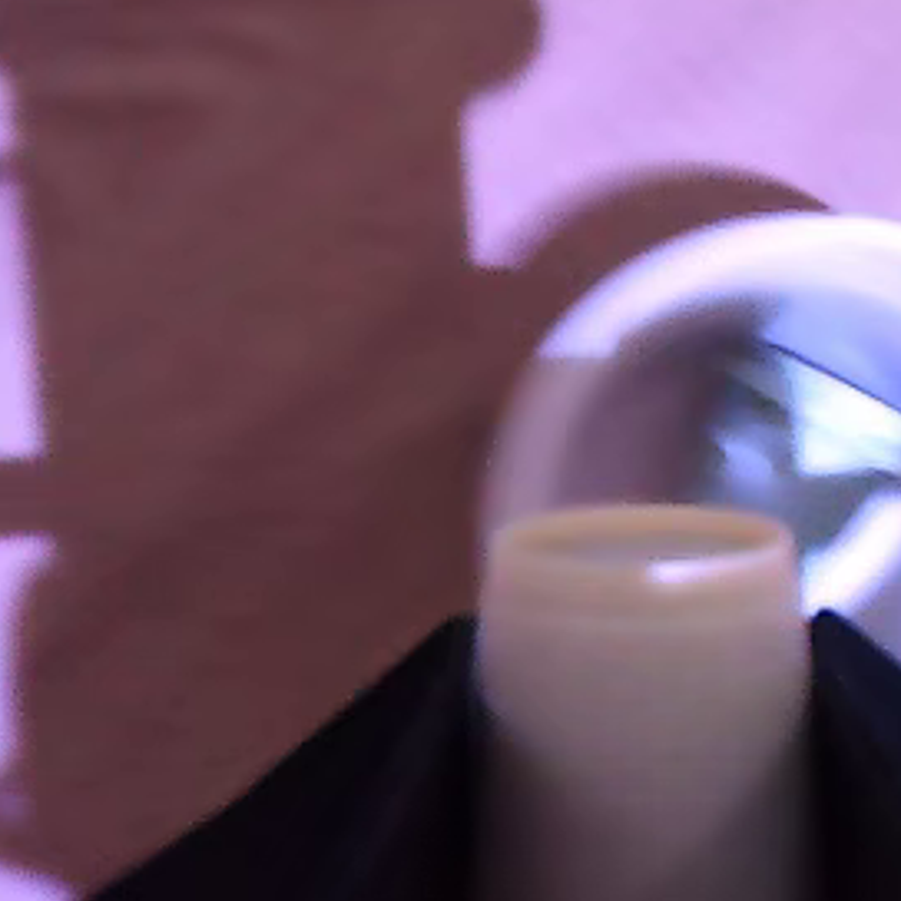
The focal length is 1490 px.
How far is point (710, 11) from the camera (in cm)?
27.5
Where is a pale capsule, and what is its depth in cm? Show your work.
Position in the image: (634, 796)
Opposite edges: (478, 808), (809, 808)
Span in the image = 809 − 478 = 331 px
True span ≈ 2.4 cm
Depth = focal length × true span / span in the image = 1490 × 2.4 / 331 = 10.8 cm
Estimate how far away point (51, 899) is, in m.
0.241
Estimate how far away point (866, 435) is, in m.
0.243
